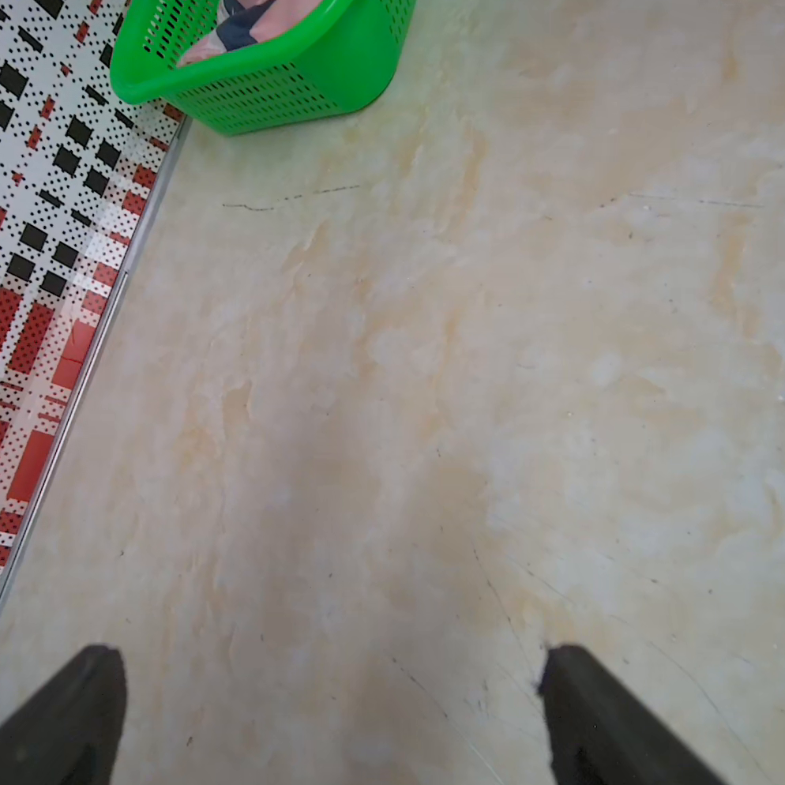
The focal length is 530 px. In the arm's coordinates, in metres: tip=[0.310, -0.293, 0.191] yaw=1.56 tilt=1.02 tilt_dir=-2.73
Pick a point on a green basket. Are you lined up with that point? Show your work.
Green basket: pixel (319, 72)
Where the gripper would land if it went straight down: (551, 649)
Gap right in the picture ~ -0.082 m
Gap up in the picture ~ 0.337 m
Picture right, in the arm's axes = (cos(yaw), sin(yaw)) = (cos(1.56), sin(1.56)) = (0.011, 1.000)
Picture up, in the arm's axes = (-sin(yaw), cos(yaw)) = (-1.000, 0.011)
Move = gap right * picture right + gap up * picture up = -0.082 * (0.011, 1.000) + 0.337 * (-1.000, 0.011) = (-0.338, -0.078) m
Target = tip + move = (0.310, -0.293) + (-0.338, -0.078) = (-0.028, -0.371) m
Length of the move = sqrt((-0.338)**2 + (-0.078)**2) = 0.347 m
Lined up (within 0.02 m)? 0.347 >= 0.02, so no
